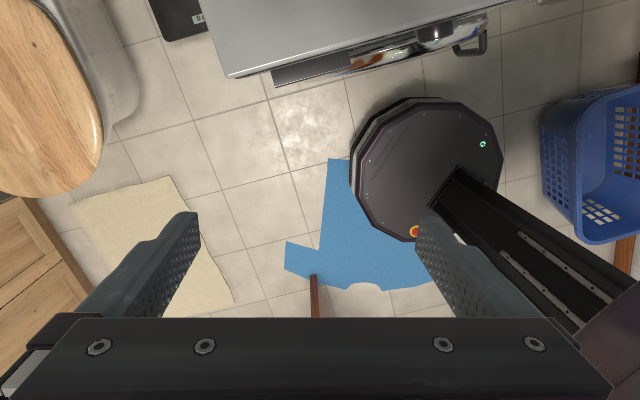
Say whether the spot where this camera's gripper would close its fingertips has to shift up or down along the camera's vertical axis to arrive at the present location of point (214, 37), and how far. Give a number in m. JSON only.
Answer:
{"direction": "up", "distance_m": 0.211}

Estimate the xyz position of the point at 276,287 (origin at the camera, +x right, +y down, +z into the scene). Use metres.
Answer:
(-0.212, 0.427, 1.552)

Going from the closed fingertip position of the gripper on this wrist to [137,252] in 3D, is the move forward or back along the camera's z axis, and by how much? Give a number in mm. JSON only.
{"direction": "back", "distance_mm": 45}

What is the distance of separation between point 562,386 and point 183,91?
1.335m

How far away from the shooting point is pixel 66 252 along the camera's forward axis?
1.399 metres

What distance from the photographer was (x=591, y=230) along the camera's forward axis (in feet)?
4.187

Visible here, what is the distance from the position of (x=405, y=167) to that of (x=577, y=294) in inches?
23.72

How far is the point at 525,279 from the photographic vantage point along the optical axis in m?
0.676

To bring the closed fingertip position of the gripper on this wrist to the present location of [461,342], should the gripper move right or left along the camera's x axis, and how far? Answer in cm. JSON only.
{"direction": "right", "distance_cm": 3.6}

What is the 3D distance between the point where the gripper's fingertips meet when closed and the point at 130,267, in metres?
0.081

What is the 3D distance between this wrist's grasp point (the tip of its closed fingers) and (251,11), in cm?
32.5

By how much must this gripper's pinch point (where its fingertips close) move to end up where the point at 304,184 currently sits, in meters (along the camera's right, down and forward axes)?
(-0.061, -0.082, 1.193)

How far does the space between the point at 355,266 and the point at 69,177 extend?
1146 mm

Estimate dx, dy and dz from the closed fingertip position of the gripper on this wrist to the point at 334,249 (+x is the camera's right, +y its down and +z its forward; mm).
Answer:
(73, 215, 1323)

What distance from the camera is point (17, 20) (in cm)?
69.2

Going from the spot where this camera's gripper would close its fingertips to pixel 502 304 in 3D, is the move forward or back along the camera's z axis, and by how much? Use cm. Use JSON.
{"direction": "back", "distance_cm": 6.2}

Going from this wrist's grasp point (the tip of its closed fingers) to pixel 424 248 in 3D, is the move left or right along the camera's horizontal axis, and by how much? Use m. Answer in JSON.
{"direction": "right", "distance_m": 0.056}

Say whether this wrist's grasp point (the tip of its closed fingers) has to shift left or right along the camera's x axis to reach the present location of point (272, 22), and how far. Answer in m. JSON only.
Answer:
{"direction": "left", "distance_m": 0.052}

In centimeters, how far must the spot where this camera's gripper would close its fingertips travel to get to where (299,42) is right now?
30.6

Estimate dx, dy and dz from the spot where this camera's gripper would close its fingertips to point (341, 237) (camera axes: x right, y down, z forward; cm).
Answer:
(10.4, 15.7, 130.1)
